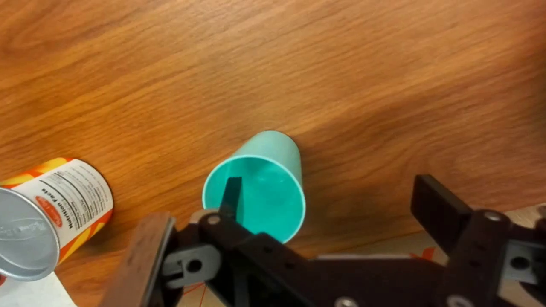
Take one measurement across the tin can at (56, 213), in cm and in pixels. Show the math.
Physical size ~ 7.3 cm
Edges: (56, 158), (56, 265)
Apparent size = 265 - 158 = 107 px
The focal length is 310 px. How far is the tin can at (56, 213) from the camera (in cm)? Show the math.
Depth = focal length * physical size / apparent size = 310 * 7.3 / 107 = 21.1 cm
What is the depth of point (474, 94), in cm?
17.7
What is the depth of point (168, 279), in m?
0.09
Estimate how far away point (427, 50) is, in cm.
17.4
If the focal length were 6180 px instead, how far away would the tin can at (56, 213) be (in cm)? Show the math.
Depth = focal length * physical size / apparent size = 6180 * 7.3 / 107 = 421.6 cm
